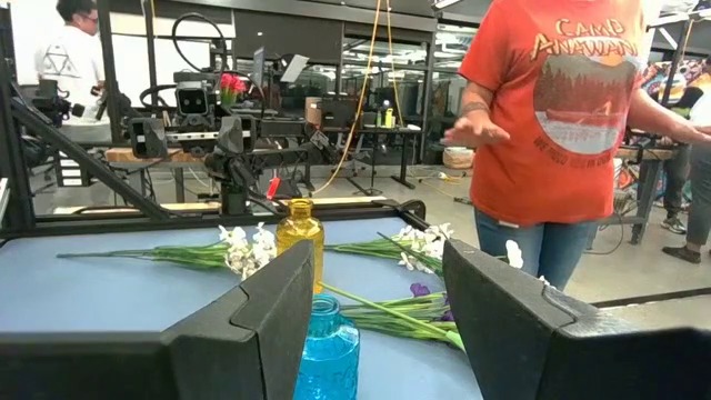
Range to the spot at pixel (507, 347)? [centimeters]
7.1 centimeters
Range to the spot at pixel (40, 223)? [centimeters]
63.5 centimeters
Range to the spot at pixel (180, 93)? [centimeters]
57.0 centimeters
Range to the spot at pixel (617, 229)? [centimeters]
318.6 centimeters
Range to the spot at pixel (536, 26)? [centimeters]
76.6 centimeters
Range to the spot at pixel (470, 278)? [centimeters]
8.6 centimeters
